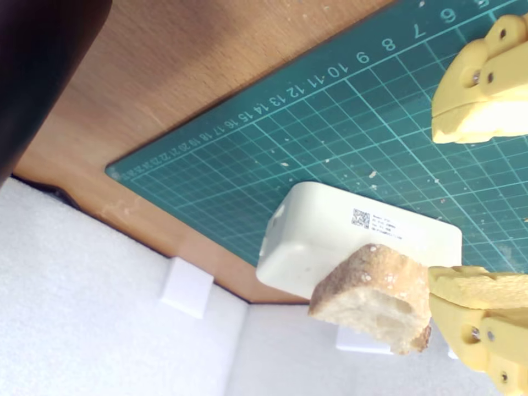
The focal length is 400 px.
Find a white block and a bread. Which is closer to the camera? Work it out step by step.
White block: at (188, 281), depth ≈ 63.0 cm
Bread: at (369, 298), depth ≈ 29.0 cm
Compare the depths: 29.0 < 63.0
Closer to the camera: bread
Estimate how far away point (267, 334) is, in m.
0.655
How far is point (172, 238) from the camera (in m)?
0.557
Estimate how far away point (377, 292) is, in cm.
27.1
